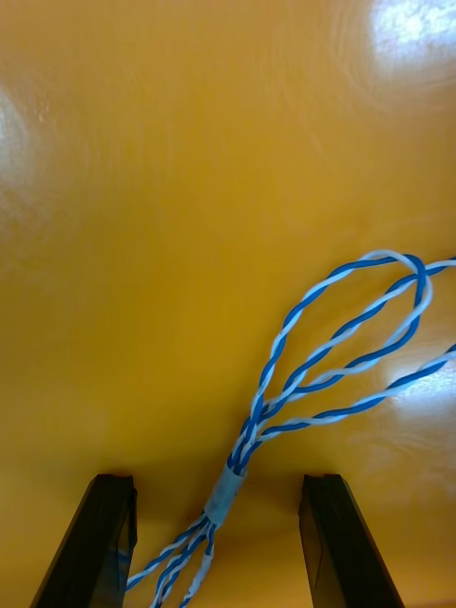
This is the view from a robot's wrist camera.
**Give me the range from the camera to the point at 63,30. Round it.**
6 cm

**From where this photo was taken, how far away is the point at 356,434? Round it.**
10 cm

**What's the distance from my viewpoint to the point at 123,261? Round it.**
8 cm

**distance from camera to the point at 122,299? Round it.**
8 cm

